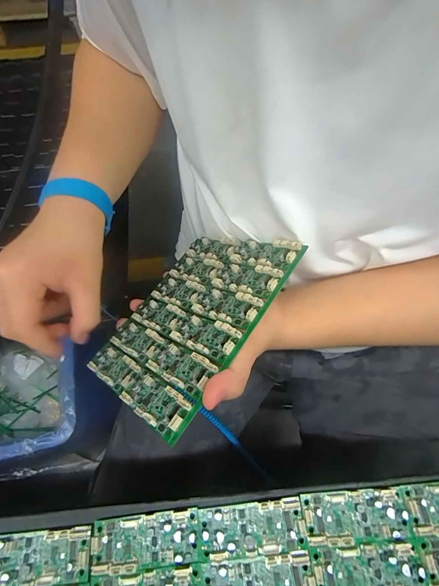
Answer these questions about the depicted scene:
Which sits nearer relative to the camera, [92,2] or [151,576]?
[151,576]

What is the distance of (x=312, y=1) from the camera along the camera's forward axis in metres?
0.160

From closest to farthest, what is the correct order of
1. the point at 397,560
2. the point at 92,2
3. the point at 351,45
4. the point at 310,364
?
1. the point at 351,45
2. the point at 397,560
3. the point at 92,2
4. the point at 310,364

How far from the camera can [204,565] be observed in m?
0.189

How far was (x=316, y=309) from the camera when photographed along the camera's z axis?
0.863ft

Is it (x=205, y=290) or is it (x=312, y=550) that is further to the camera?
(x=205, y=290)

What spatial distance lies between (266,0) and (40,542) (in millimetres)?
357

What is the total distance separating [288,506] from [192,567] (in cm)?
7.4

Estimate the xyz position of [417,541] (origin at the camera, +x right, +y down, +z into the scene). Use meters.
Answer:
(0.130, 0.164, 0.195)

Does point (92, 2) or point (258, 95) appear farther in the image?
point (92, 2)

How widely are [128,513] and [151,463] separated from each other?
0.168 meters

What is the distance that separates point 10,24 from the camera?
1620 millimetres

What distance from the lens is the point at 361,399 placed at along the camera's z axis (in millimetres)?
380

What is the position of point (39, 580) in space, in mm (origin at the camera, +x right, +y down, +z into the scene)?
(-117, 186, 184)

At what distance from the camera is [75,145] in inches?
11.82

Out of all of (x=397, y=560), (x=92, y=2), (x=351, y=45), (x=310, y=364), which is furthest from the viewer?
(x=310, y=364)

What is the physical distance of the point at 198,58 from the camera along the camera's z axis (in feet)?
0.662

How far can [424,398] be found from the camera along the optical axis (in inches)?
14.34

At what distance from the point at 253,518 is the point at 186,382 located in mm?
102

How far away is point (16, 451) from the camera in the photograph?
377 millimetres

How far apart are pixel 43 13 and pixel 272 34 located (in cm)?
235.6

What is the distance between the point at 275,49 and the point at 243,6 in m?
0.027

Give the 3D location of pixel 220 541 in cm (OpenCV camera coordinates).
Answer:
(0.1, 16.3, 19.1)
